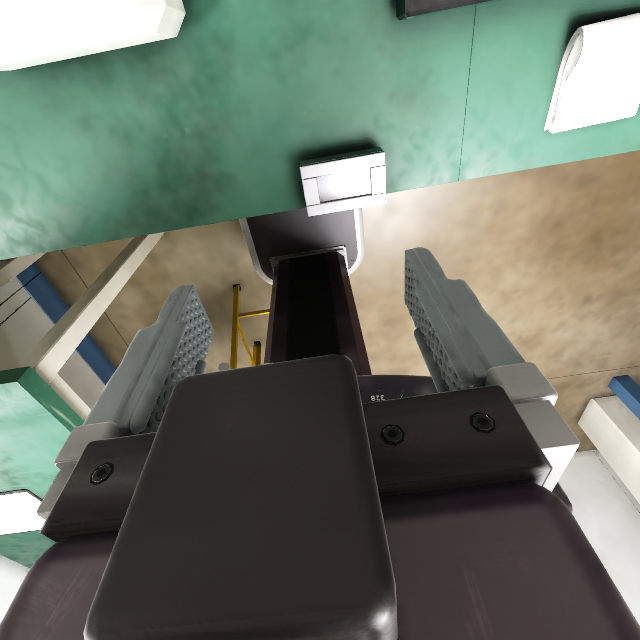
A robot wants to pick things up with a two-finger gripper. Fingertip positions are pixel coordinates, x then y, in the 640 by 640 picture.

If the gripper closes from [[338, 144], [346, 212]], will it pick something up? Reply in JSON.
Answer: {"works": true}

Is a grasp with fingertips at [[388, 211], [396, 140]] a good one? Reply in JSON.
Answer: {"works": false, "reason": "slips"}

